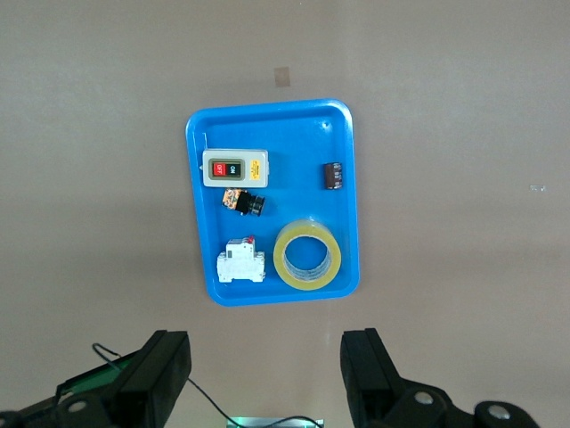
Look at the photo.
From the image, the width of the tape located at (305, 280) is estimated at eleven centimetres.
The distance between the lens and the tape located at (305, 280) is fifty-eight centimetres.
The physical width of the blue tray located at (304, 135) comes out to twenty-six centimetres.
